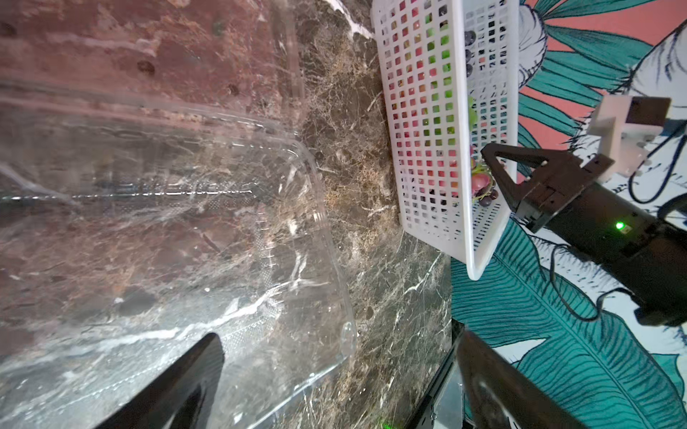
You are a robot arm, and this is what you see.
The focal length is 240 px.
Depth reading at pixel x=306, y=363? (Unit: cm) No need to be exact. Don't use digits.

twenty-four centimetres

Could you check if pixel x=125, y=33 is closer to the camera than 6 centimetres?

no

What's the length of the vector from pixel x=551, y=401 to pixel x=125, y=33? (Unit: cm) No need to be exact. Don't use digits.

twenty-three centimetres

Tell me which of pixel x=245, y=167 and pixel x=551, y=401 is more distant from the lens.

pixel x=245, y=167

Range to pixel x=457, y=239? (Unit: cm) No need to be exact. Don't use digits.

twenty-seven centimetres

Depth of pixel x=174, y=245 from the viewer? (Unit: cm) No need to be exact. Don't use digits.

fifteen centimetres

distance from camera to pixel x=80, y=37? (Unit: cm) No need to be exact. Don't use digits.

twelve centimetres

